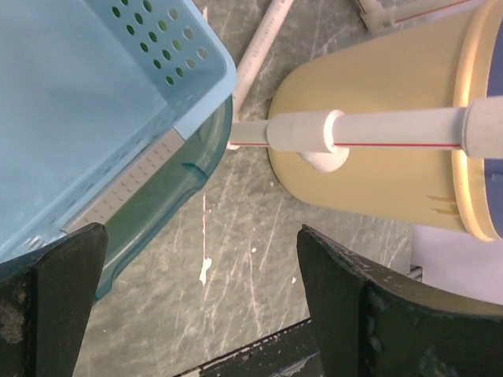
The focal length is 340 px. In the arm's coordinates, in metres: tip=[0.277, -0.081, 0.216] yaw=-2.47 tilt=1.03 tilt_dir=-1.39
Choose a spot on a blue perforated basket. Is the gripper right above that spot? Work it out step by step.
Blue perforated basket: at (49, 96)
Where the gripper would land: (132, 216)
Offset right in the image ≈ -0.031 m
Offset up in the image ≈ 0.081 m
Image right, in the arm's axes = (cos(yaw), sin(yaw)) = (cos(-2.47), sin(-2.47)) = (-0.783, -0.622)
Image up, in the arm's axes = (-sin(yaw), cos(yaw)) = (0.622, -0.783)
Move = offset right × image right + offset up × image up = -0.031 × (-0.783, -0.622) + 0.081 × (0.622, -0.783) = (0.075, -0.044) m
Target = tip + move = (0.277, -0.081) + (0.075, -0.044) = (0.352, -0.125) m
Length of the move = √(0.075² + (-0.044)²) = 0.087 m
Lined up (within 0.02 m)? 0.087 ≥ 0.02, so no
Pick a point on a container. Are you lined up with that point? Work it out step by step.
Container: at (428, 67)
Where the gripper would land: (132, 216)
Offset right in the image ≈ 0.233 m
Offset up in the image ≈ 0.121 m
Image right, in the arm's axes = (cos(yaw), sin(yaw)) = (cos(-2.47), sin(-2.47)) = (-0.783, -0.622)
Image up, in the arm's axes = (-sin(yaw), cos(yaw)) = (0.622, -0.783)
Move = offset right × image right + offset up × image up = 0.233 × (-0.783, -0.622) + 0.121 × (0.622, -0.783) = (-0.107, -0.240) m
Target = tip + move = (0.277, -0.081) + (-0.107, -0.240) = (0.170, -0.321) m
Length of the move = √((-0.107)² + (-0.240)²) = 0.263 m
Lined up (within 0.02 m)? 0.263 ≥ 0.02, so no
